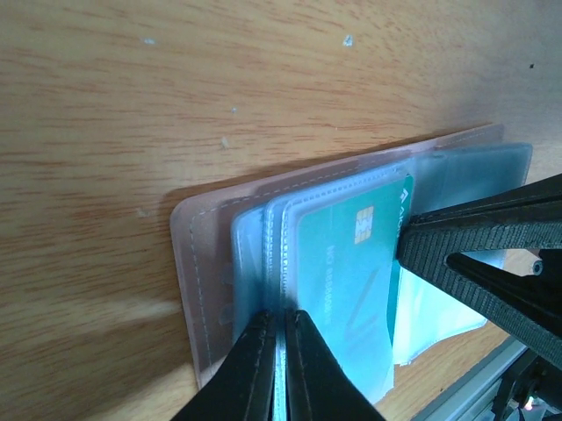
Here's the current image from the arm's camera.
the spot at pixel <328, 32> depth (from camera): 8.6 centimetres.
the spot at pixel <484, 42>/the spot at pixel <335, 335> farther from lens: The spot at pixel <484, 42>.
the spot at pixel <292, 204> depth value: 8.4 centimetres.
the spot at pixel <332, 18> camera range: 8.5 centimetres.
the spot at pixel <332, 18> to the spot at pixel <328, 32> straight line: 0.3 centimetres.
